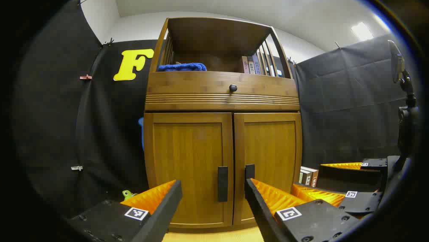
Query: Which is closest to the camera between the dark vertical handle @ [223, 183] and the blue cloth @ [182, 66]?
Result: the dark vertical handle
Query: How far into the scene is the round knob @ [232, 88], counting from the camera, in m?
Result: Maybe 0.427 metres.
Query: Tell me the distance from the camera to the surface at [232, 208]. Answer in m.
Result: Around 0.396 metres.
Query: Is the surface at [213, 155] or the surface at [305, 97] the nearer one?
Result: That's the surface at [213, 155].
Query: More than 0.16 metres between the camera and the matching handle @ [249, 172]? True or false?
Result: true
Query: From the wooden shoe cabinet @ [222, 141], how far is the dark vertical handle @ [223, 183], in m?
Result: roughly 0.150 metres
Query: Depth of the surface at [194, 105] from the viewer, in m?
Result: About 0.419 metres from the camera.
